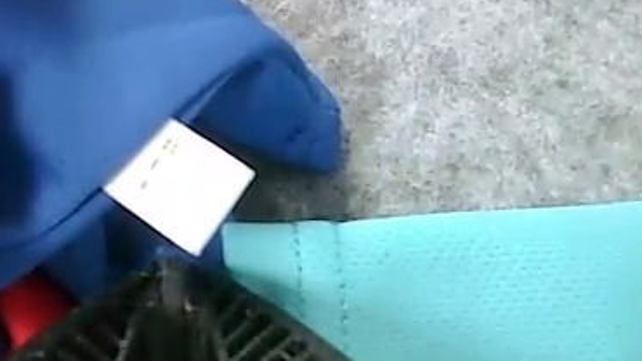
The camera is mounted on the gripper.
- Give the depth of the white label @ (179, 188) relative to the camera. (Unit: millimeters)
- 108 millimeters or so.
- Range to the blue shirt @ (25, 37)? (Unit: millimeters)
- 115 millimeters from the camera.
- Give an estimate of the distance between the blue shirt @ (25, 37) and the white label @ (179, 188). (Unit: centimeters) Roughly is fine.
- About 3 centimeters.
